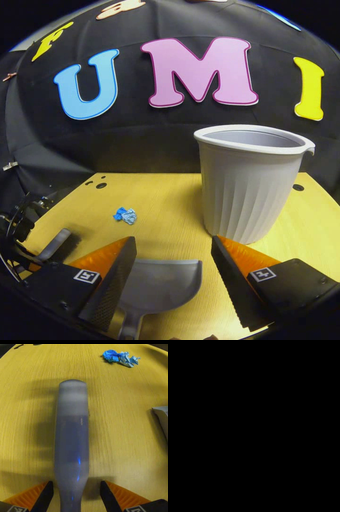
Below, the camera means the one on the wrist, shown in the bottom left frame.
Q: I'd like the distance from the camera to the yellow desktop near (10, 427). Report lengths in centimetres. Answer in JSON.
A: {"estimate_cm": 15.7}
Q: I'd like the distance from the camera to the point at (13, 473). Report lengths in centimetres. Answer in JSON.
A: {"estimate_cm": 13.2}
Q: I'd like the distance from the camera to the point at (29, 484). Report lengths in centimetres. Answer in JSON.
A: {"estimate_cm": 12.9}
